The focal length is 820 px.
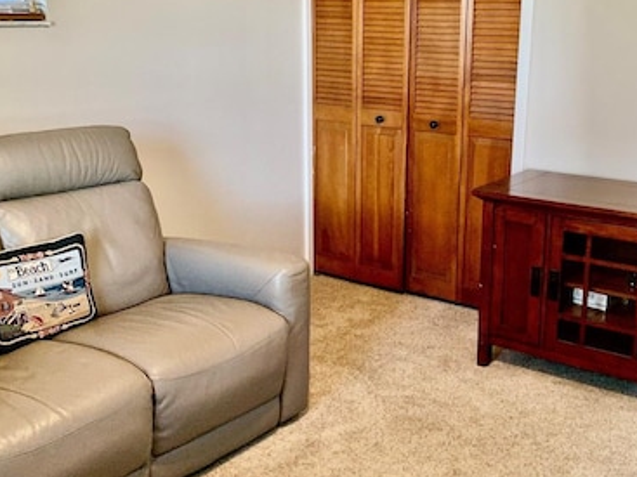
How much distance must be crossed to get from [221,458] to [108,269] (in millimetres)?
727

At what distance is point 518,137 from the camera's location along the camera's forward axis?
3549mm

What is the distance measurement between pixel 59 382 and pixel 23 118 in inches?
48.3

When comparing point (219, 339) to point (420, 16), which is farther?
point (420, 16)

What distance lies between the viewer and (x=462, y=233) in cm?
386

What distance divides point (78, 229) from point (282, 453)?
980 mm

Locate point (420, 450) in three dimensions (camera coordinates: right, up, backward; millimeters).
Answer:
(334, -689, -2656)

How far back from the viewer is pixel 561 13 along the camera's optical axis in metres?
3.30

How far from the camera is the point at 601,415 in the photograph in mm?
2862

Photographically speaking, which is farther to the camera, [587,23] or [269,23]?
[269,23]

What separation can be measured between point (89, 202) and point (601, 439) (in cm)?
190

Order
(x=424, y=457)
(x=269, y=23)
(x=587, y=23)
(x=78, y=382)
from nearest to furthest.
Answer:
(x=78, y=382), (x=424, y=457), (x=587, y=23), (x=269, y=23)

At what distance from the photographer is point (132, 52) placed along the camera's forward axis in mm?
3365

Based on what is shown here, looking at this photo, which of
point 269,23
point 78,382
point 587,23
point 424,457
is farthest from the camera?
point 269,23

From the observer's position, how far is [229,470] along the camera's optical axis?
101 inches

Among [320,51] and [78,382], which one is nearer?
[78,382]

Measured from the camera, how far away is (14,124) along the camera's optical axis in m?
3.01

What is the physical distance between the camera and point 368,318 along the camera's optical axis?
382cm

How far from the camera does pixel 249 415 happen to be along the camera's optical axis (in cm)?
264

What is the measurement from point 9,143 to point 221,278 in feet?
2.61

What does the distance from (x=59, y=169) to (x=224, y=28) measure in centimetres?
127

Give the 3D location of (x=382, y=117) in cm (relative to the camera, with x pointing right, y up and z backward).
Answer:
(32, 59, -399)

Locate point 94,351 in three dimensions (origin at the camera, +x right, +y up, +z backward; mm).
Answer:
(-625, -317, -2385)
